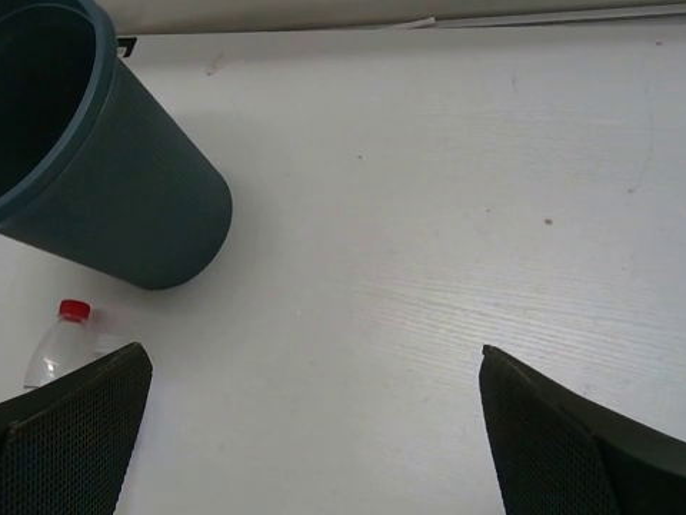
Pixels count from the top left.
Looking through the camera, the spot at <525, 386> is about 112 mm away.
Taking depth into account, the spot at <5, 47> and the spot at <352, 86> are 347 mm apart.
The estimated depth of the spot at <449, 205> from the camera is 552 mm.
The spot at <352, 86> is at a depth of 648 mm.
